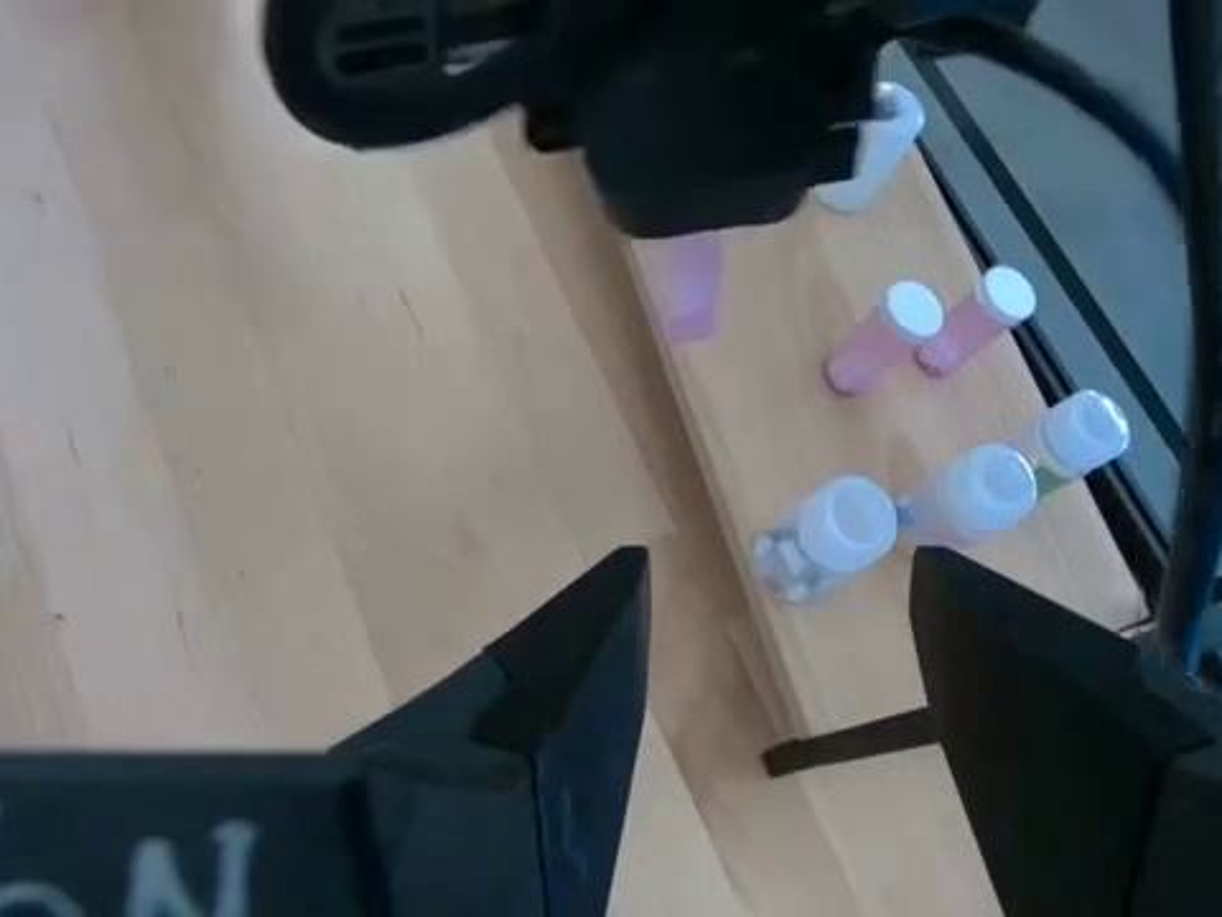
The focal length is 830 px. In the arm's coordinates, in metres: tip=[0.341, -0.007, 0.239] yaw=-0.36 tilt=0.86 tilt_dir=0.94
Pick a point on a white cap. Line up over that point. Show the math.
White cap: at (849, 513)
Spot straight below the gripper: (529, 772)
Error right in the image ~ 0.093 m
Error up in the image ~ 0.080 m
Image right, in the arm's axes = (cos(yaw), sin(yaw)) = (cos(-0.36), sin(-0.36)) = (0.936, -0.352)
Image up, in the arm's axes = (-sin(yaw), cos(yaw)) = (0.352, 0.936)
Move = error right * image right + error up * image up = 0.093 * (0.936, -0.352) + 0.080 * (0.352, 0.936) = (0.115, 0.042) m
New position = tip + move = (0.341, -0.007) + (0.115, 0.042) = (0.456, 0.035) m
Distance to move = sqrt(0.115**2 + 0.042**2) = 0.122 m
Lined up before the move (within 0.02 m)? 0.122 >= 0.02, so no
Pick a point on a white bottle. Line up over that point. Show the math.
White bottle: at (882, 151)
Spot straight below the gripper: (529, 772)
Error right in the image ~ 0.133 m
Error up in the image ~ 0.277 m
Image right, in the arm's axes = (cos(yaw), sin(yaw)) = (cos(-0.36), sin(-0.36)) = (0.936, -0.352)
Image up, in the arm's axes = (-sin(yaw), cos(yaw)) = (0.352, 0.936)
Move = error right * image right + error up * image up = 0.133 * (0.936, -0.352) + 0.277 * (0.352, 0.936) = (0.222, 0.212) m
New position = tip + move = (0.341, -0.007) + (0.222, 0.212) = (0.563, 0.205) m
Distance to move = sqrt(0.222**2 + 0.212**2) = 0.307 m
Lined up before the move (within 0.02 m)? 0.307 >= 0.02, so no
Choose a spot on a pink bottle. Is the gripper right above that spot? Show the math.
Pink bottle: at (1001, 304)
Spot straight below the gripper: (529, 772)
Error right in the image ~ 0.175 m
Error up in the image ~ 0.187 m
Image right, in the arm's axes = (cos(yaw), sin(yaw)) = (cos(-0.36), sin(-0.36)) = (0.936, -0.352)
Image up, in the arm's axes = (-sin(yaw), cos(yaw)) = (0.352, 0.936)
Move = error right * image right + error up * image up = 0.175 * (0.936, -0.352) + 0.187 * (0.352, 0.936) = (0.230, 0.113) m
New position = tip + move = (0.341, -0.007) + (0.230, 0.113) = (0.571, 0.106) m
Distance to move = sqrt(0.230**2 + 0.113**2) = 0.256 m
Lined up (within 0.02 m)? 0.256 >= 0.02, so no
